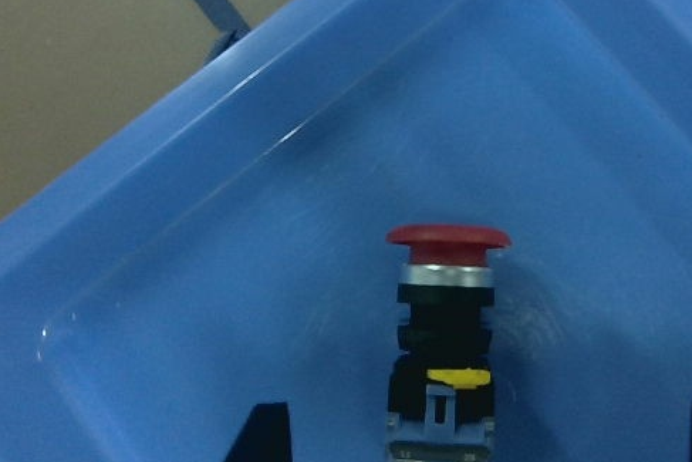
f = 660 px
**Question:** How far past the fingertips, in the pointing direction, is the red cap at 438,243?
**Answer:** About 3.3 cm.

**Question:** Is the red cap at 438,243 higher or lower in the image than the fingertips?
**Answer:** The red cap at 438,243 is higher in the image.

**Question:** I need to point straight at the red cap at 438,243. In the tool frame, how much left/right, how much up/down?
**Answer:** Move the gripper 1.2 cm left and 3.5 cm up.

